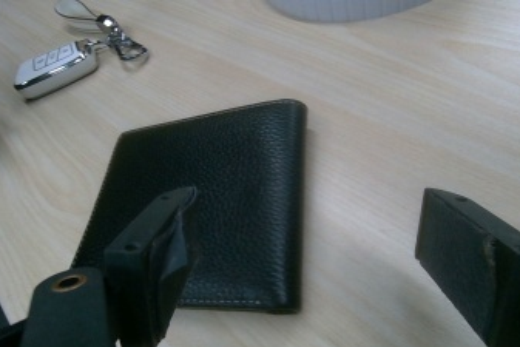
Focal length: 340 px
### Give an estimate of the distance between the fob near column 50, row 71 and the wallet near column 229, row 151.
191 millimetres

### Say which is nearer to the lens: the wallet or the fob.
the wallet

### What's the real length of the fob, longest dimension?
67 millimetres

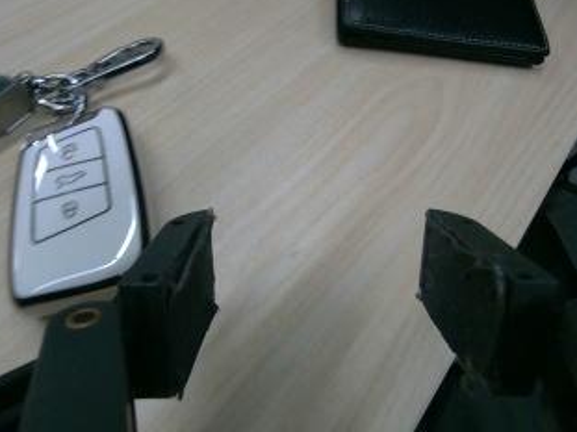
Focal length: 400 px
### Give an estimate of the distance between the wallet near column 472, row 23 and the white key fob near column 78, row 227.
190 millimetres

### Say which is nearer to the lens: the white key fob or the wallet.
the white key fob

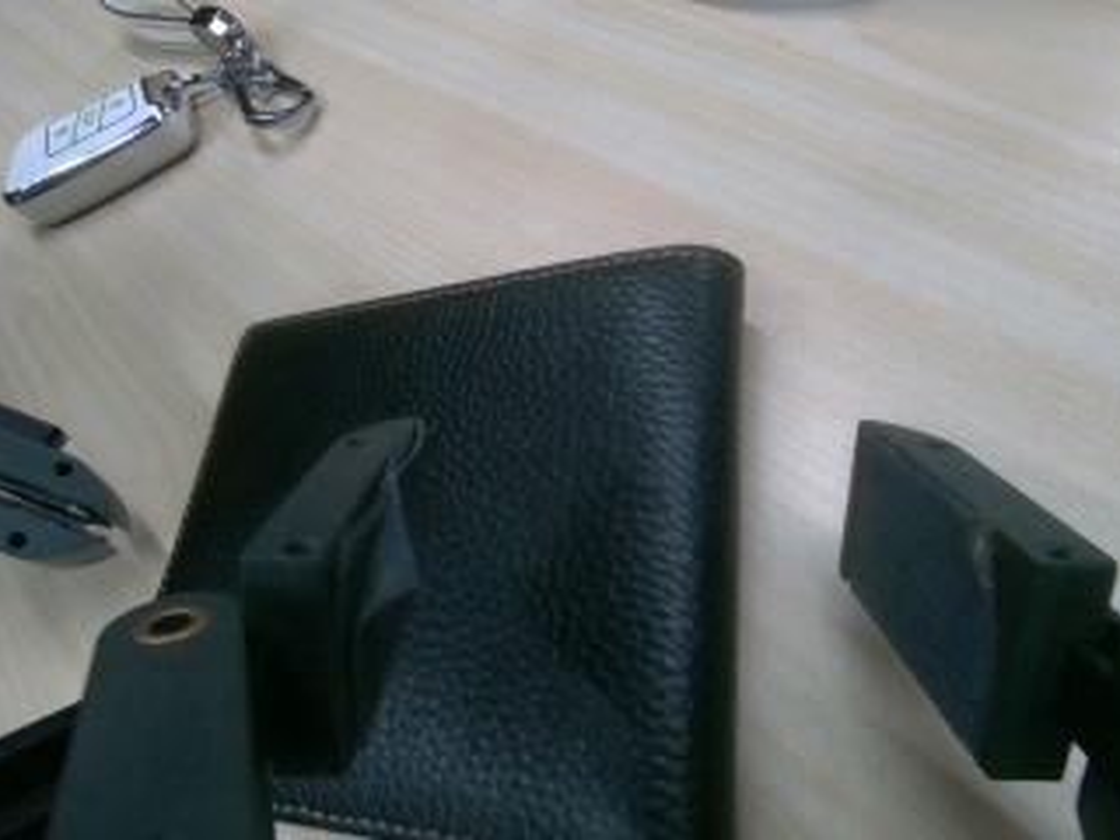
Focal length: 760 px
### Give an estimate of the distance between the fob near column 85, row 155 and the wallet near column 554, row 726.
233 millimetres

### Say which is nearer to the lens: the wallet or the fob.
the wallet

